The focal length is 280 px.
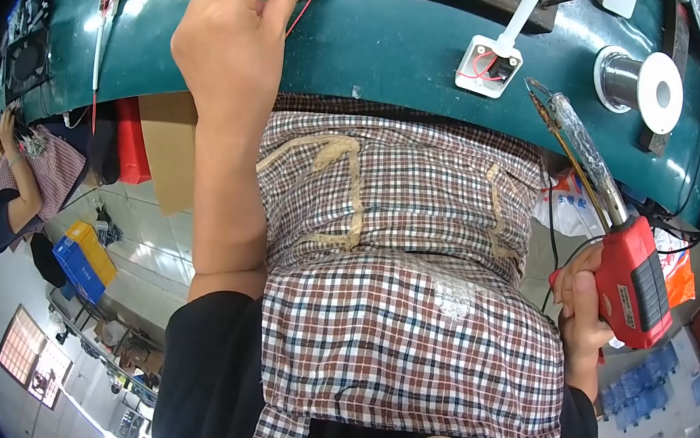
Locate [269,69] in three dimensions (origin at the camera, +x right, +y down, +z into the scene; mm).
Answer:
(-49, -88, 141)

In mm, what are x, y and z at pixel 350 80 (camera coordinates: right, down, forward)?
(-2, -109, 199)

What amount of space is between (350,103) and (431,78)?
0.395 ft

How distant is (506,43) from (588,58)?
108mm

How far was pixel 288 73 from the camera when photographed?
0.662 ft

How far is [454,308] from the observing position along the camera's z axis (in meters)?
0.155

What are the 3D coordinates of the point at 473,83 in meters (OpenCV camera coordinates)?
(0.089, -0.102, 0.171)

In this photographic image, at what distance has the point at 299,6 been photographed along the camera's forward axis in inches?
6.55

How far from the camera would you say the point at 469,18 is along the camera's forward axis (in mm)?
153

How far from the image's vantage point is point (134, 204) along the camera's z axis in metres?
1.458

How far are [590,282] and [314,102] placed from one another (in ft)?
1.051

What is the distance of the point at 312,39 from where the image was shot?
0.183 metres

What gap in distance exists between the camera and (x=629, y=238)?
8.7 cm

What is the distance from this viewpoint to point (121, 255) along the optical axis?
6.274 ft

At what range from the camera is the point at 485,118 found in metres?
0.194
